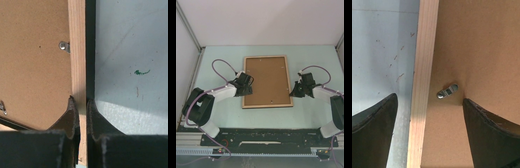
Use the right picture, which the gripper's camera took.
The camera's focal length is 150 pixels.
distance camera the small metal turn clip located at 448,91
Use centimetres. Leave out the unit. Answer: 15.2
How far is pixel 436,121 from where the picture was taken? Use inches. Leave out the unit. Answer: 6.4
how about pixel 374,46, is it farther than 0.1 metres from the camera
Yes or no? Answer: Yes.
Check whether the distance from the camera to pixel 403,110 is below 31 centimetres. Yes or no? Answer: Yes.
